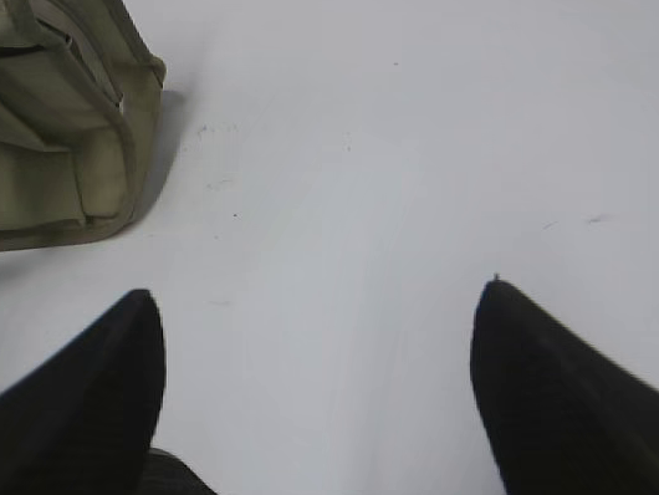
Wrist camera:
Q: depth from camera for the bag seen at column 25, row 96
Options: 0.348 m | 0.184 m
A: 0.348 m
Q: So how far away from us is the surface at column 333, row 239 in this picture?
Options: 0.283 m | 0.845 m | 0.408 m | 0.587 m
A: 0.408 m
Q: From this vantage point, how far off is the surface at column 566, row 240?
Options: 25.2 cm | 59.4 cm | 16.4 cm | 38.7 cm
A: 38.7 cm
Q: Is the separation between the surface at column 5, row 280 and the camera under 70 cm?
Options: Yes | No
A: Yes
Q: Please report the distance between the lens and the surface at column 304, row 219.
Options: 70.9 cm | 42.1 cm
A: 42.1 cm
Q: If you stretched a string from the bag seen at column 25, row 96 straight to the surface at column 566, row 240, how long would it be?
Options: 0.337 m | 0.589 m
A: 0.337 m
